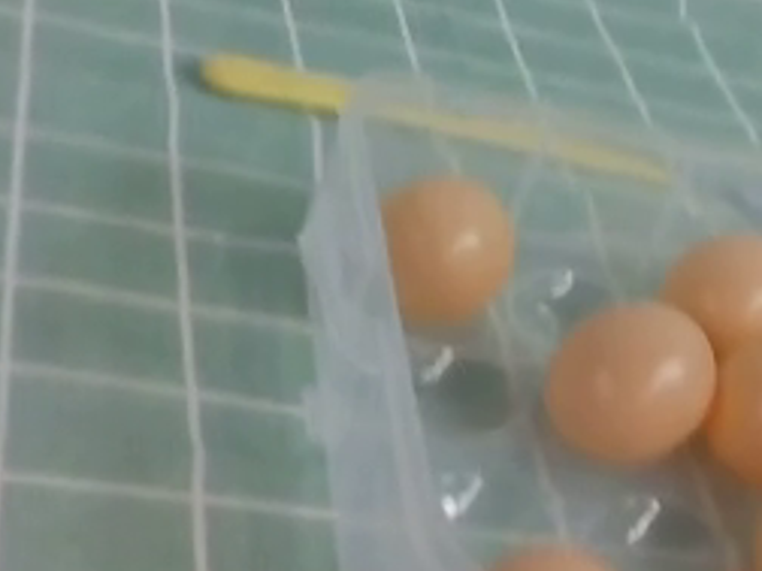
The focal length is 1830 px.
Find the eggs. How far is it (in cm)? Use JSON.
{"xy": [630, 382], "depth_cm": 48.7}
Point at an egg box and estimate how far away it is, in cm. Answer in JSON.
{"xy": [373, 412], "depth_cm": 40.9}
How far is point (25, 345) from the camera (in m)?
0.49
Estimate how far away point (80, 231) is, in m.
0.55
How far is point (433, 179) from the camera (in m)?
0.53
